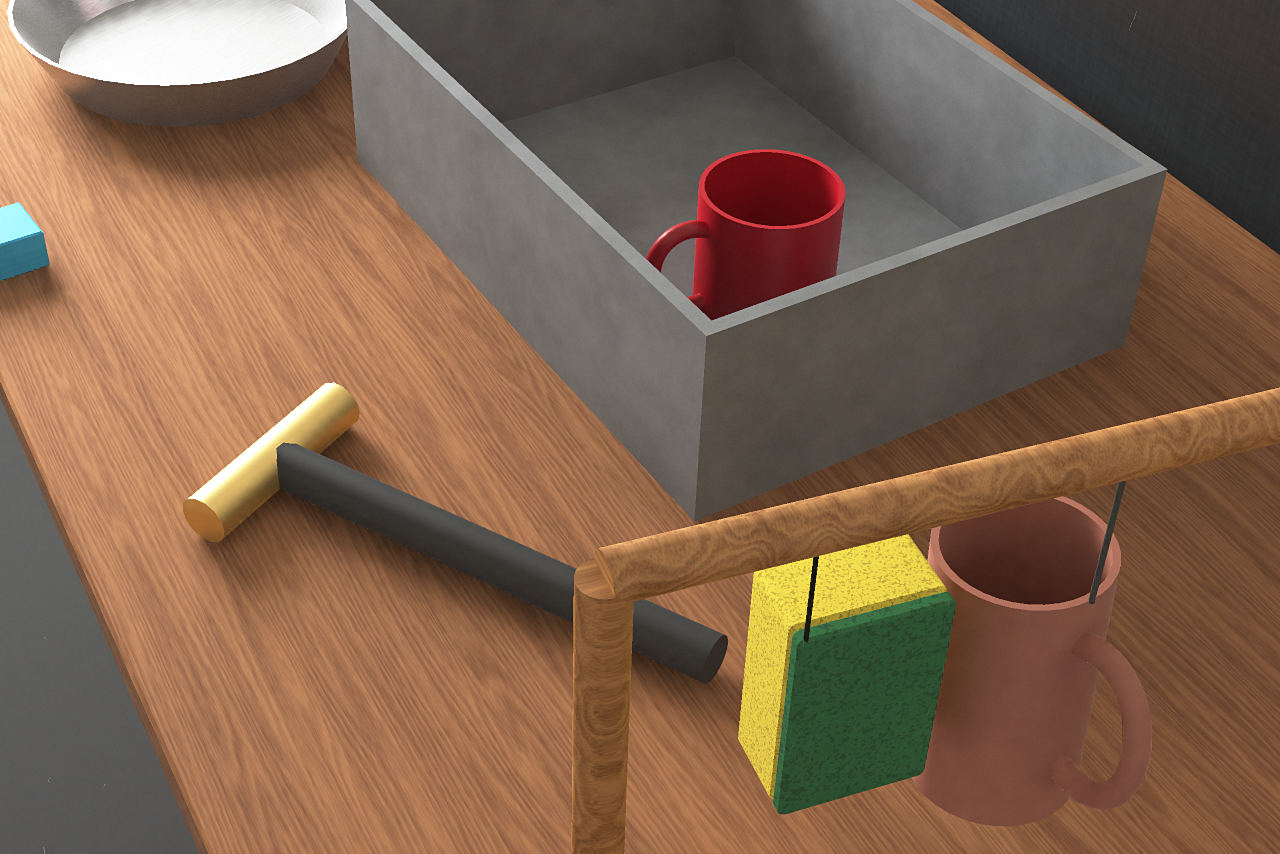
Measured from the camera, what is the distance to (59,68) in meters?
1.218

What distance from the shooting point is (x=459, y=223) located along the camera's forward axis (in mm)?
1111

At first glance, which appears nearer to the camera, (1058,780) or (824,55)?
(1058,780)

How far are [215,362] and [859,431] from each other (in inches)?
14.27

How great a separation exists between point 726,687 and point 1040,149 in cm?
40.0

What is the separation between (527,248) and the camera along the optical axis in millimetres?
1038

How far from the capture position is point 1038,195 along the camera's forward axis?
1.105m

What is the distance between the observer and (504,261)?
1.072 meters

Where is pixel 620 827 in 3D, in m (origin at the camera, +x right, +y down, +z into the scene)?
(-0.006, 0.132, 0.622)

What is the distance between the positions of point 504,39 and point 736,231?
285 millimetres

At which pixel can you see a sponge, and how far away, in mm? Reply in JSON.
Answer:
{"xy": [845, 672], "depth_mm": 624}

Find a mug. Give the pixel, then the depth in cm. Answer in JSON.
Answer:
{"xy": [757, 251], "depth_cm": 102.5}

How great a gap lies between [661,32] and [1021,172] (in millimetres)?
302

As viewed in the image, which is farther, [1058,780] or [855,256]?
[855,256]

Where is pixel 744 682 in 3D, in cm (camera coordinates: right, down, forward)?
(3.7, 9.0, 66.6)

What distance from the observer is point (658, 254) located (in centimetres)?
103.4

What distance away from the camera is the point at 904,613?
0.617 m

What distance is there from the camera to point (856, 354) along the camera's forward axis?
963 millimetres

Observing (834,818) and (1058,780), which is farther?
(834,818)
